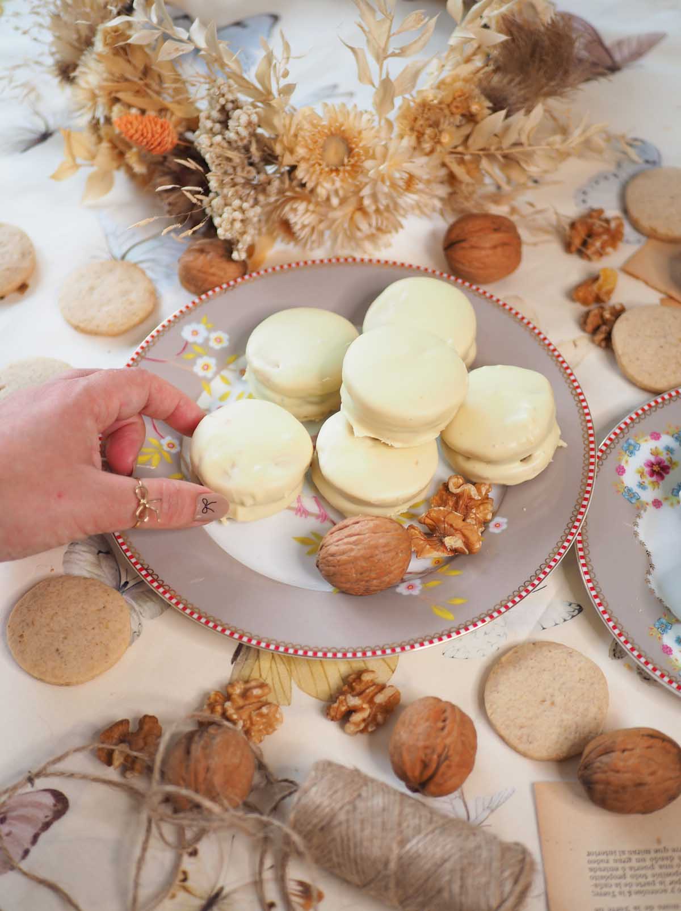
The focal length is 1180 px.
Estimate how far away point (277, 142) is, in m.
0.544
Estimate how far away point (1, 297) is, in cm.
59.3
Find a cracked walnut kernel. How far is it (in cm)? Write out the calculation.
Position in the image: (453, 519)
Endpoints: (419, 558), (487, 484)
Size in the image = √((487 − 419)² + (558 − 484)²) = 100 px
True size ≈ 4.3 cm
Depth = focal length × true size ÷ size in the image = 1180 × 4.3 ÷ 100 = 50.7 cm
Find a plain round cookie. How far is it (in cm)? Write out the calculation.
Position in the image: (68, 630)
Endpoints: (7, 644), (129, 616)
Size in the image = √((129 − 7)² + (644 − 616)²) = 125 px
True size ≈ 5.2 cm
Depth = focal length × true size ÷ size in the image = 1180 × 5.2 ÷ 125 = 49.1 cm
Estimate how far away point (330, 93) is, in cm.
66.2
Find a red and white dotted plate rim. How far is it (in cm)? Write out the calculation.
Position in the image: (423, 642)
Endpoints: (147, 580), (576, 380)
Size in the image = √((576 − 147)² + (580 − 380)²) = 473 px
True size ≈ 19.3 cm
Depth = focal length × true size ÷ size in the image = 1180 × 19.3 ÷ 473 = 48.1 cm
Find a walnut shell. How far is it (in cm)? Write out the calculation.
Position in the image: (433, 747)
Endpoints: (432, 796), (434, 696)
Size in the image = √((434 − 432)² + (796 − 696)²) = 100 px
True size ≈ 3.8 cm
Depth = focal length × true size ÷ size in the image = 1180 × 3.8 ÷ 100 = 44.8 cm
